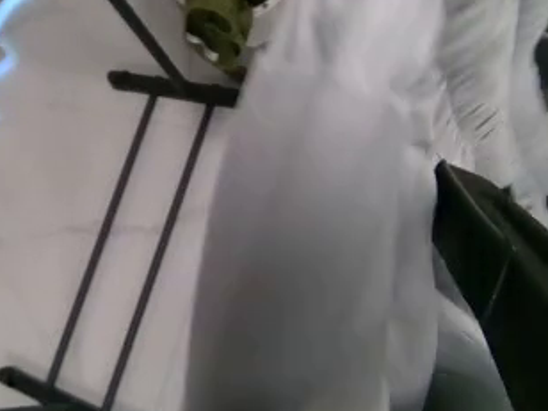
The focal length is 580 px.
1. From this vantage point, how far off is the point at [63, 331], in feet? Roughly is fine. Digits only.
4
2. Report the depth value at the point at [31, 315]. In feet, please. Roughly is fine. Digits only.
4
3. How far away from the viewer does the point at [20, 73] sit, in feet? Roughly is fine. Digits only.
5
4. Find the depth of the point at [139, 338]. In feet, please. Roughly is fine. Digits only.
4
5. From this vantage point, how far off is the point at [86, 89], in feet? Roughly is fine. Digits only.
4
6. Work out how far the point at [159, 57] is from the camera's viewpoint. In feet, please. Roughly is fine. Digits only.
4
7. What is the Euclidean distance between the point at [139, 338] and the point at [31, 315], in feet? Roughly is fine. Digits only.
1
